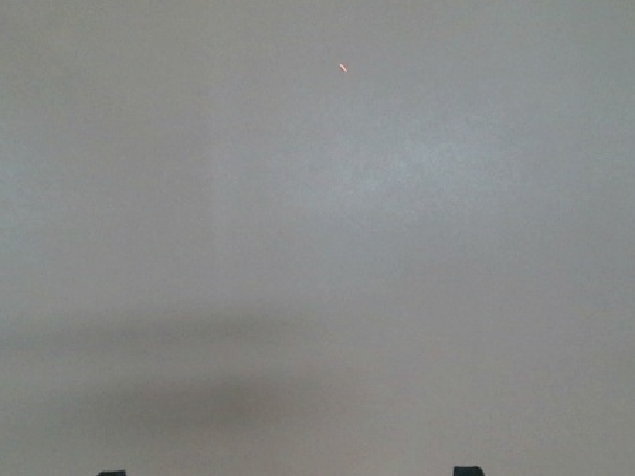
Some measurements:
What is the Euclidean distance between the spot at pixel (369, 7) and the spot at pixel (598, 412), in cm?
~50.7 centimetres.
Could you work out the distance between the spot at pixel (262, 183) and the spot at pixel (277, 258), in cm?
~8.0 centimetres.
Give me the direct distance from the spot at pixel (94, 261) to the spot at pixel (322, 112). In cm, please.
~28.7 centimetres.
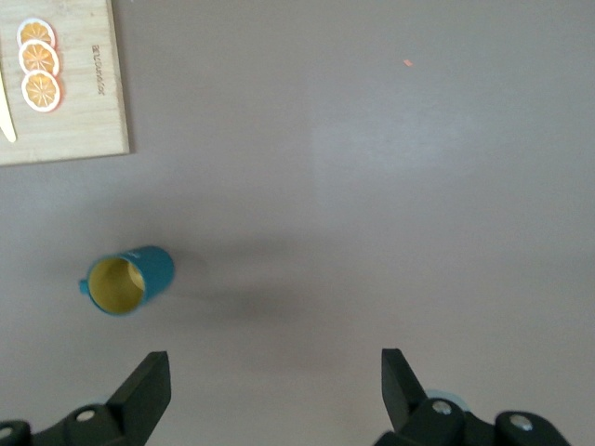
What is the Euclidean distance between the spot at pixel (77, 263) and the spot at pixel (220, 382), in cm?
~29.3 centimetres.
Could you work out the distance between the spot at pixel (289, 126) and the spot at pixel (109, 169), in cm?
~28.0 centimetres.
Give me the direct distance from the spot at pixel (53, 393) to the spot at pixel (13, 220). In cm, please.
~29.1 centimetres.
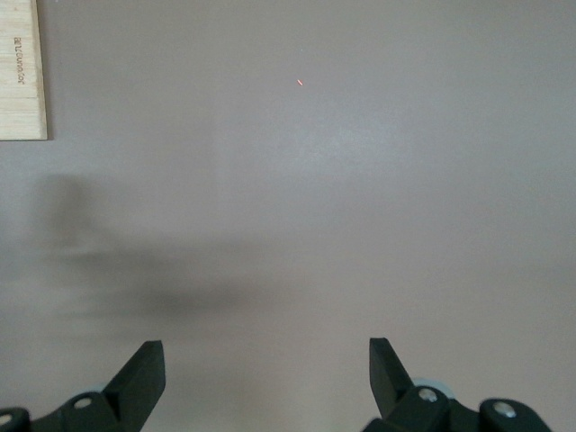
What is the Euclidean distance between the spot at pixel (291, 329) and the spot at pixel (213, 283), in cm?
~15.8 centimetres.
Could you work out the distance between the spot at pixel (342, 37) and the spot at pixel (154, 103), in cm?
~32.4 centimetres.
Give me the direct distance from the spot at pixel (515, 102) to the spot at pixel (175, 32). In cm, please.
~57.4 centimetres.
